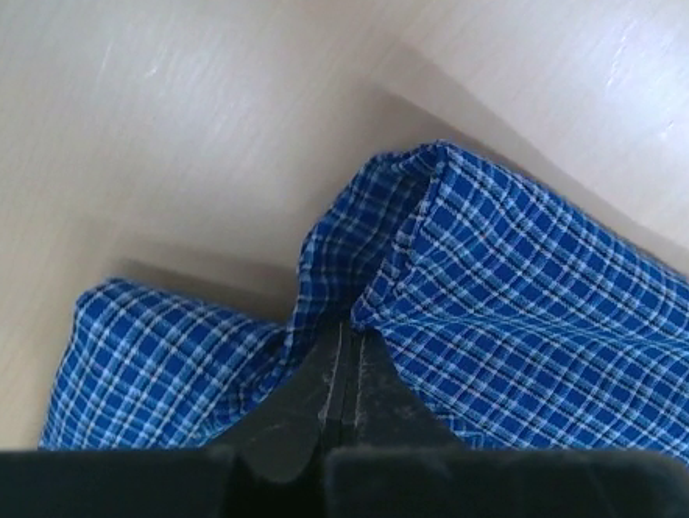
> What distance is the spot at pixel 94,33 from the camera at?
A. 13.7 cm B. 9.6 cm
A.
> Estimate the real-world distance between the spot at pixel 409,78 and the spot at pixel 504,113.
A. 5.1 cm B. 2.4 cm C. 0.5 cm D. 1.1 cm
B.
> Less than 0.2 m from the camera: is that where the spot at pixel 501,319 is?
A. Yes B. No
A.
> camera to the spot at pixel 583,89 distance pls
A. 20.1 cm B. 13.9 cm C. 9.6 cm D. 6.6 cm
B.
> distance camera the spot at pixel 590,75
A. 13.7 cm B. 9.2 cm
A.
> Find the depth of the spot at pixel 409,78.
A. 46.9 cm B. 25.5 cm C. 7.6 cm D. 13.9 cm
D.
